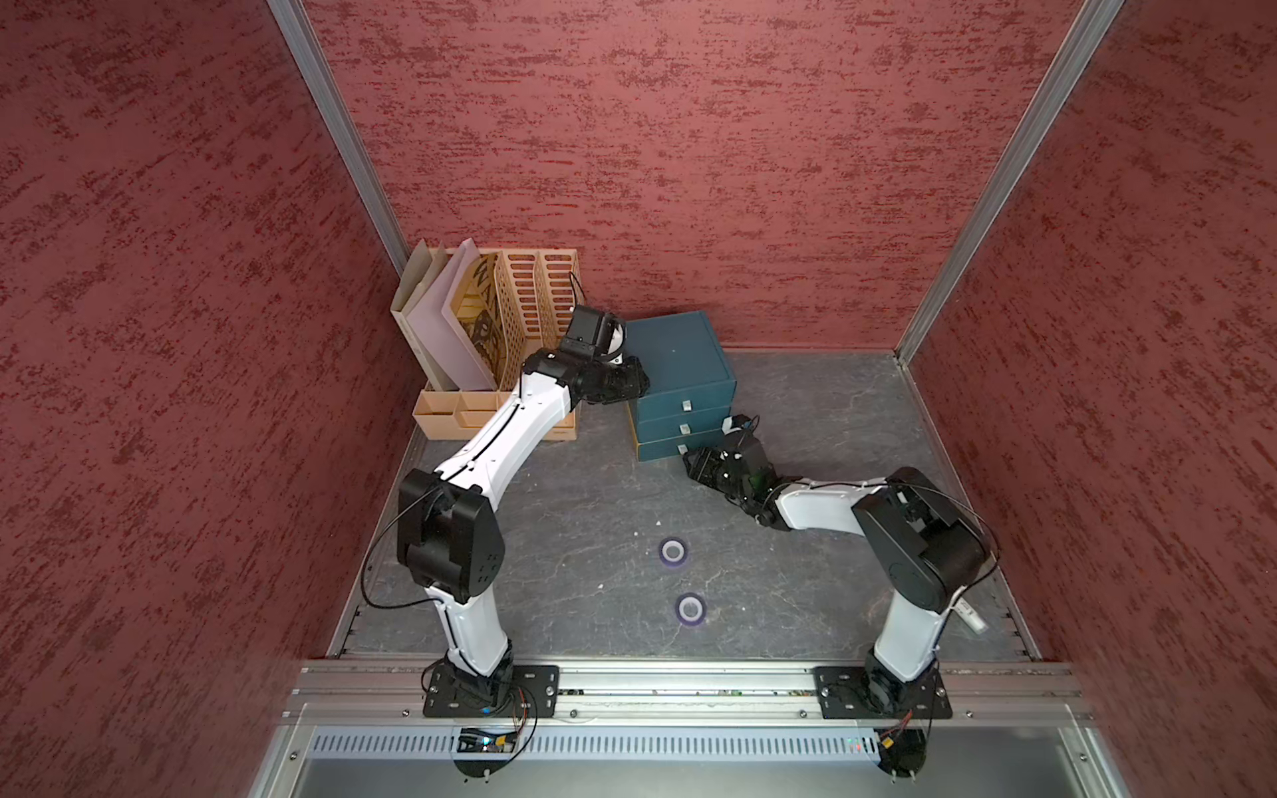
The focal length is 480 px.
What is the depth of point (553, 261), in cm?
106.6
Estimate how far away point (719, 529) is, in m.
0.936
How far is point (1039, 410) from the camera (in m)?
0.850
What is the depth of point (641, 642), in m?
0.806
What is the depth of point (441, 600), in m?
0.536
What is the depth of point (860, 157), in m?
0.891
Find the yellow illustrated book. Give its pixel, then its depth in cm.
(472, 308), 98.7 cm
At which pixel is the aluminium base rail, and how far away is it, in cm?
(603, 695), 76.9 cm
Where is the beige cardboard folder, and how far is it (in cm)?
(424, 266), 97.5 cm
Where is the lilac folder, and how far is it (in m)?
(424, 315), 0.901 m
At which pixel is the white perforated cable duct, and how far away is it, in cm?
(447, 743), 71.8 cm
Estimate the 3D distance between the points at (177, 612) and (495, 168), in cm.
80.8
